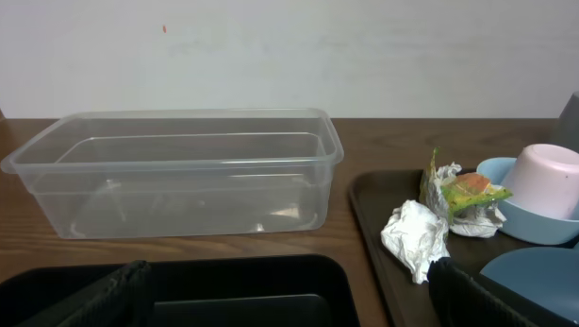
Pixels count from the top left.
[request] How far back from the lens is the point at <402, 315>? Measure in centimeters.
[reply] 25.0 centimeters
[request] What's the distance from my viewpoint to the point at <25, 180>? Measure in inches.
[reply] 10.8 inches
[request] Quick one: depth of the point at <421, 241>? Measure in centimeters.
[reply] 28.5 centimeters
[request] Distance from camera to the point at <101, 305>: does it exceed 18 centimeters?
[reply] nope
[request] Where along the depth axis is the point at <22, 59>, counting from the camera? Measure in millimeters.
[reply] 524 millimeters
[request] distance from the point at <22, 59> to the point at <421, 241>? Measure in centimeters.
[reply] 67.9 centimeters
